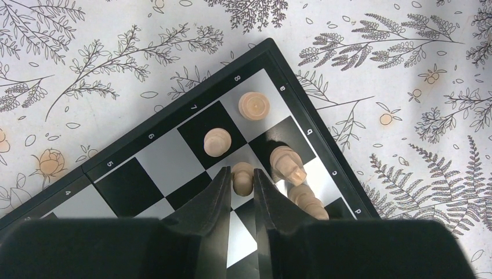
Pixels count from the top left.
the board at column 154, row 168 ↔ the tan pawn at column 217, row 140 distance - 0.046 metres
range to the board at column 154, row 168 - 0.156 metres
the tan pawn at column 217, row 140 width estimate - 0.016 metres
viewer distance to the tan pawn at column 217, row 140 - 0.144 metres
